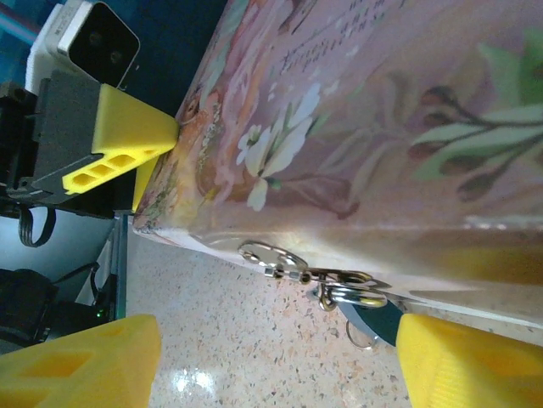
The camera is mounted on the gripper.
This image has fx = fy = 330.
**Question:** Which is nearer to the camera, would you say: the spot at (215, 42) or the pink illustrated tin at (373, 111)? Reply in plain English.
**Answer:** It looks like the pink illustrated tin at (373, 111) is nearer.

**Question:** Checking: how far is the spot at (193, 355) from my camera right now? Reply in plain English.
**Answer:** Roughly 24.3 cm from the viewpoint.

**Question:** Not the pixel distance, the real one: how far is the spot at (317, 159) from the pink illustrated tin at (373, 111)? Reply in plain English.
**Answer:** Straight line: 1.3 cm.

**Question:** I'd like the distance from the camera to the spot at (317, 159). Reply in plain English.
**Answer:** About 6.4 cm.

**Question:** So which is further, the spot at (272, 195) or the spot at (291, 41)? Reply in plain English.
**Answer:** That would be the spot at (291, 41).

**Question:** How far off is the spot at (319, 391) from whoever took this picture? Reply in plain English.
**Answer:** 14.5 cm from the camera.

